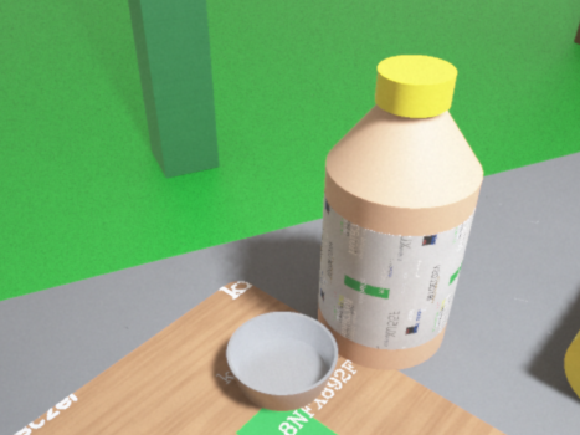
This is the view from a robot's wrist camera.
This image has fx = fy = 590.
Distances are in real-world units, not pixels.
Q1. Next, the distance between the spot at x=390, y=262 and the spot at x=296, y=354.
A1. about 7.5 centimeters

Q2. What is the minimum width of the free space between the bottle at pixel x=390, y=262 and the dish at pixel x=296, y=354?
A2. about 0.4 centimeters

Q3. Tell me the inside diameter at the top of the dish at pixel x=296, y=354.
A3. about 5.0 centimeters

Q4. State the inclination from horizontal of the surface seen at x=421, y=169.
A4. about 53°

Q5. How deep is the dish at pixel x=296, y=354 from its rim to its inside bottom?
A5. about 1.4 centimeters

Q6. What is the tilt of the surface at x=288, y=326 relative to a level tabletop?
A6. about 76°

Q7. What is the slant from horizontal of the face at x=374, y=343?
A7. about 89°

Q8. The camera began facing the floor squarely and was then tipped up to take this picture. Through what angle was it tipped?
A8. about 55°

